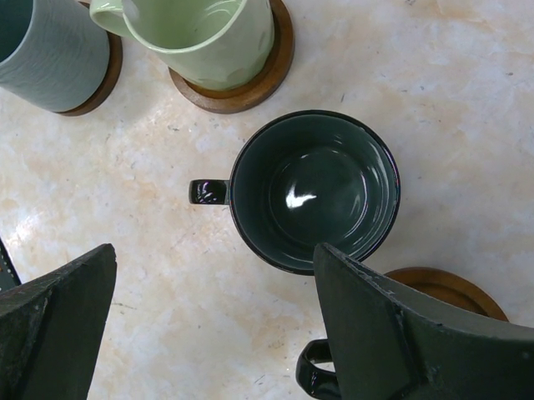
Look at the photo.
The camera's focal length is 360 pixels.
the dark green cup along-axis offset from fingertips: 10.3 cm
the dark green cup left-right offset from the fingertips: Right by 7.3 cm
